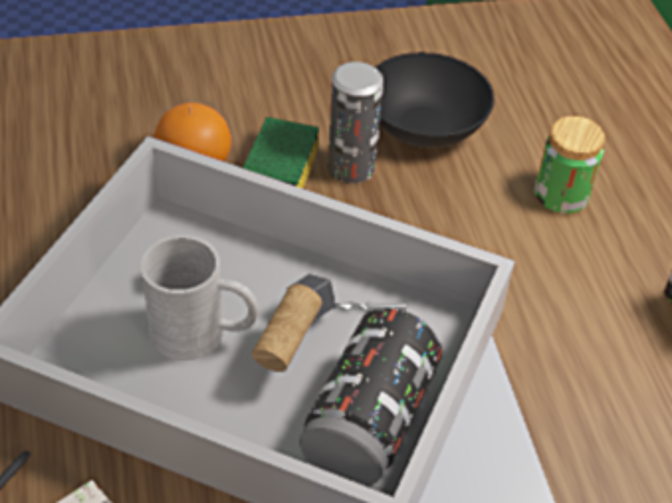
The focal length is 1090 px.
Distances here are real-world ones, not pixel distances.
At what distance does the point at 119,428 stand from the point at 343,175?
1.310ft

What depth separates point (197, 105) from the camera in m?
1.19

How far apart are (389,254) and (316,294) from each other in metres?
0.11

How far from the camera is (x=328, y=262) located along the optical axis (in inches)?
44.67

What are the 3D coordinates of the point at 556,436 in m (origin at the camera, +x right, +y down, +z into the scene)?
(0.204, 0.172, 1.002)

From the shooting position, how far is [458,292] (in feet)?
3.59

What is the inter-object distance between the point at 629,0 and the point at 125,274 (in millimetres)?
814

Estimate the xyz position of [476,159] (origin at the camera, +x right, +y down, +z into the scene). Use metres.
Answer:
(0.163, -0.107, 1.257)

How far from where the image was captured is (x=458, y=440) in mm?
995

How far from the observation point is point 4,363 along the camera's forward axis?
3.123 ft

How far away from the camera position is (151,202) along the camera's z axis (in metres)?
1.18

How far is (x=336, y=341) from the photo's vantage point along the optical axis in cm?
106.4

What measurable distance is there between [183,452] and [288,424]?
0.11 meters

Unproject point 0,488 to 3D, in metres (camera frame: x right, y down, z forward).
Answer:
(-0.282, 0.200, 0.942)

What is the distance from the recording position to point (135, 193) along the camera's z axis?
3.725ft

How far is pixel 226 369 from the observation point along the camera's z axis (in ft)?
3.40
